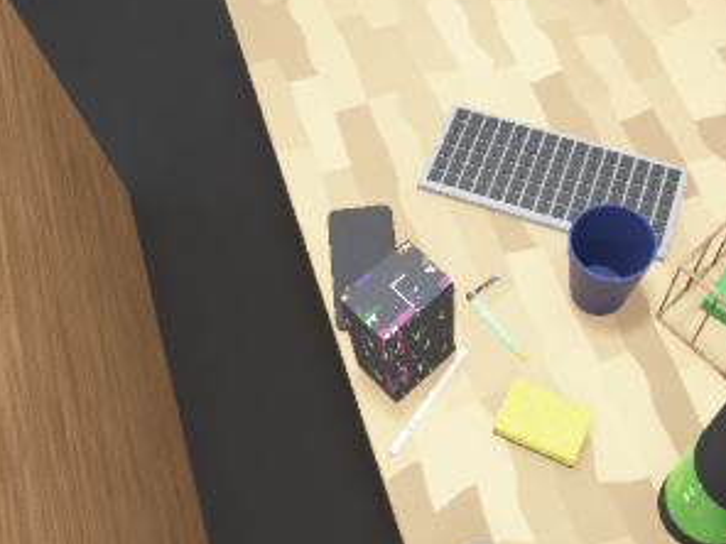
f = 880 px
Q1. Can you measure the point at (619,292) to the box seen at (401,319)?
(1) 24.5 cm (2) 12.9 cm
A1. (1)

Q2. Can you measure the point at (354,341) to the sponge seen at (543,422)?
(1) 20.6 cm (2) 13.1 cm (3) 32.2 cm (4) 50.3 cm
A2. (1)

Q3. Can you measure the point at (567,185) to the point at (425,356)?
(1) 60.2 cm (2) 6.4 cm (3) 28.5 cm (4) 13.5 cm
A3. (3)

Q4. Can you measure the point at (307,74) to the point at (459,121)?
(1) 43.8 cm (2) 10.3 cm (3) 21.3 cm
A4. (3)

